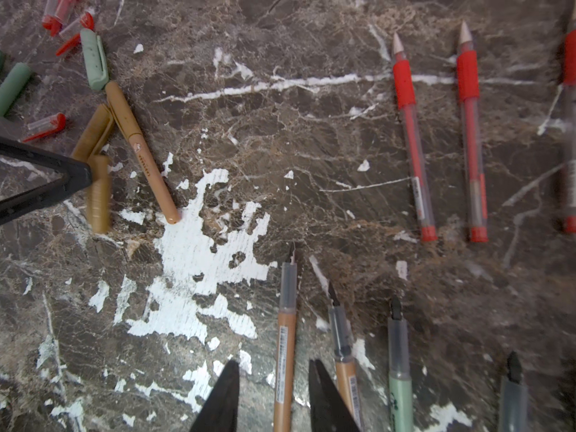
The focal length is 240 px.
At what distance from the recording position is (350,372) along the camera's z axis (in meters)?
0.149

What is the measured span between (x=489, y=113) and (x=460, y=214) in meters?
0.065

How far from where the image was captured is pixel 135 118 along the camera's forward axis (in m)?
0.210

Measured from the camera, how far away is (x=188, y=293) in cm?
18.0

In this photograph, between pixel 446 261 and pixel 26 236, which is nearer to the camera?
pixel 446 261

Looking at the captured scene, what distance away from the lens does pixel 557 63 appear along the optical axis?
0.165m

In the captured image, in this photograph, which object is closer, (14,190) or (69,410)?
(69,410)

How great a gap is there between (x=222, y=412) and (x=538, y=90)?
237mm

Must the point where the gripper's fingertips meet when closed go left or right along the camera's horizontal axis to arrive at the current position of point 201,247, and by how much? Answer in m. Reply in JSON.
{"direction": "left", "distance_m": 0.061}

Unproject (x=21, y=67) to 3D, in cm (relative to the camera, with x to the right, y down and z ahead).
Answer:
(-27.5, -14.2, 22.9)

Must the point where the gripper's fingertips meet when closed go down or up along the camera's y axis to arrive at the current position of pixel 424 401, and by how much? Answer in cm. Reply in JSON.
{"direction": "down", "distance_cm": 5.2}

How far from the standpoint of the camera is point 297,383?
16.2 cm

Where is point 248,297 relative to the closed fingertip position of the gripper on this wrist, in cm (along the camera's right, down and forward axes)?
(-2.3, 0.4, 7.8)

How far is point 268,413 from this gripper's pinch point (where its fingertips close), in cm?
9.9

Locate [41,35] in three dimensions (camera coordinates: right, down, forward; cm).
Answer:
(-26.9, -18.4, 24.5)

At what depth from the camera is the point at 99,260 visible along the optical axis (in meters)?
0.196

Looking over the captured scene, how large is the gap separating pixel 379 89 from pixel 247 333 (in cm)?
18.8

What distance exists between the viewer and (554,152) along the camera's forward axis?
15.8 cm

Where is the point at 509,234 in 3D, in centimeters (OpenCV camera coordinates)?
(13.3, 1.0, 15.6)

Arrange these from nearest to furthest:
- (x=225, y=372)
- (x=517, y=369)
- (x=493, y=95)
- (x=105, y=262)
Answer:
1. (x=225, y=372)
2. (x=517, y=369)
3. (x=493, y=95)
4. (x=105, y=262)

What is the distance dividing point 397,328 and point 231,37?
0.794 feet

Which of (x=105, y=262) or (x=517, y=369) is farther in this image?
(x=105, y=262)

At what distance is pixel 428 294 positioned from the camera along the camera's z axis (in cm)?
15.7

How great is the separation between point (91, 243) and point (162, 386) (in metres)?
0.126

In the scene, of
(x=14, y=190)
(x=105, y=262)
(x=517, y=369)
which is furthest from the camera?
(x=14, y=190)

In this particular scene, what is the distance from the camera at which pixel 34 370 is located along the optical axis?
0.628 ft
